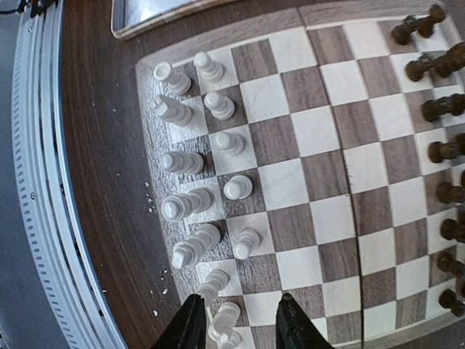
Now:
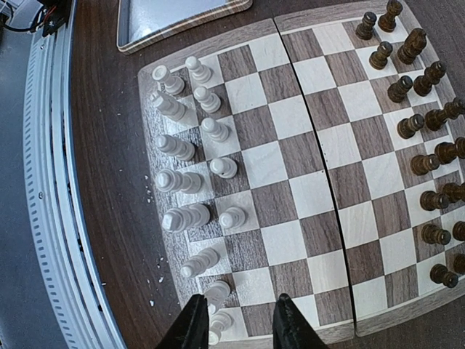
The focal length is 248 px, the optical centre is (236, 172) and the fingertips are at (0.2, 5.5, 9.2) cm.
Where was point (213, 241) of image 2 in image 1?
[223, 262]
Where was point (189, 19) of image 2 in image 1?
[196, 2]
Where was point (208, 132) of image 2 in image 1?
[222, 149]
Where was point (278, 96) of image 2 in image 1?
[302, 105]
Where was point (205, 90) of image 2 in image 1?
[218, 96]
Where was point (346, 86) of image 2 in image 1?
[378, 99]
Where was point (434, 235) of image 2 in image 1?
[448, 266]
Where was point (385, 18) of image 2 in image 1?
[424, 22]
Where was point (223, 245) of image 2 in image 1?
[234, 267]
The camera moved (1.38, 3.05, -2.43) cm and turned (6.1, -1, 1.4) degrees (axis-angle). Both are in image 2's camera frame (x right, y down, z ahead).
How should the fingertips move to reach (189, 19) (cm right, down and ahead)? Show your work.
Match in image 1: (196, 2)
Lens distortion: too large to triangulate
Depth ≈ 23.0 cm
Right of the camera ≈ -5.0 cm
Down from the camera ≈ -16.5 cm
From the fingertips = (right, down, depth) - fingertips = (-5.0, -16.5, 23.0) - (0.2, 5.5, 9.2) = (-5.2, -22.0, 13.8) cm
Is that point where the fingertips would close? no
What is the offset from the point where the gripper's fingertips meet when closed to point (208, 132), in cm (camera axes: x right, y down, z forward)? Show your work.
Match in image 1: (222, 149)
Lens distortion: small
Corrected for the turn = (222, 149) rotated by (-6.1, 1, -1.4) degrees = (226, 176)
Shift in y = 176 - 132 = 44 px
Pixels from centre = 176 - 172 = 4 px
Depth = (focal length · move down - pixels from centre · move ahead) / shift = (248 · 3.05 - 4 · (-2.43)) / 44 = (756.4 - (-9.72)) / 44 = 766.12 / 44 = 17.4 cm
Right of the camera = (x - centre x) · depth / focal length = (208 - 236) · 17.4 / 248 = -2.0 cm
Down from the camera = (y - centre y) · depth / focal length = (132 - 172) · 17.4 / 248 = -2.8 cm
From the fingertips = (right, down, depth) - fingertips = (-2.0, -2.8, 17.4) - (0.2, 5.5, 9.2) = (-2.2, -8.3, 8.2) cm
Is that point where the fingertips would close? no
